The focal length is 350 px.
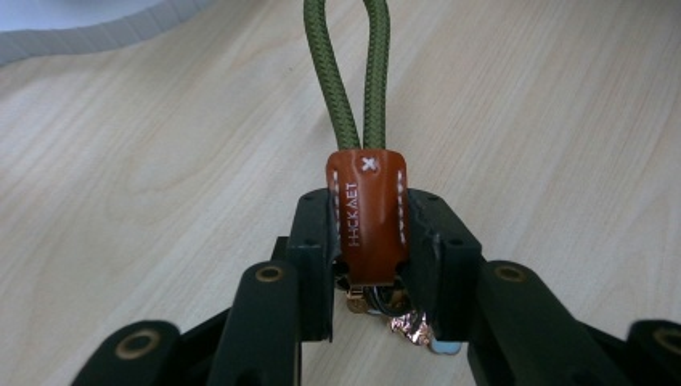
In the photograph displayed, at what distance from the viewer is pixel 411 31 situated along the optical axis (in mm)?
170

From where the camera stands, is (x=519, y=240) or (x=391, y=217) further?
(x=519, y=240)

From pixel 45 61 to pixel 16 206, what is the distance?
6.8cm

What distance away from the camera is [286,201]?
5.78 inches

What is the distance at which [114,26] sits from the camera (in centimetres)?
15.4

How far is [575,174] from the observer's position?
0.506 ft

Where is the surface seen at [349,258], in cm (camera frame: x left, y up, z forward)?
(-0.2, -1.7, 9.0)

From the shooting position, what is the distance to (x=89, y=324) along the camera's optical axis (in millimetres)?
133

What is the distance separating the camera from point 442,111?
0.524 ft

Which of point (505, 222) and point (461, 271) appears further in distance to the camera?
point (505, 222)

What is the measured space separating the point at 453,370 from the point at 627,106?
0.478ft

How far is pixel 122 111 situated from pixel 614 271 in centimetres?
22.2

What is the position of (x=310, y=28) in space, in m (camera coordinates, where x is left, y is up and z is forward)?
(0.008, 0.046, 0.098)

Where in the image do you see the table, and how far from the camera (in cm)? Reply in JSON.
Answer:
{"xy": [121, 185], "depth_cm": 14.6}

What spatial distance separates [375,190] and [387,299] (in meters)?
0.03

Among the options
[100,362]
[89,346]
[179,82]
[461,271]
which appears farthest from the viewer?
[179,82]

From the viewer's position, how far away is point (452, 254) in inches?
2.87

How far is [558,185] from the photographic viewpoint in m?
0.15
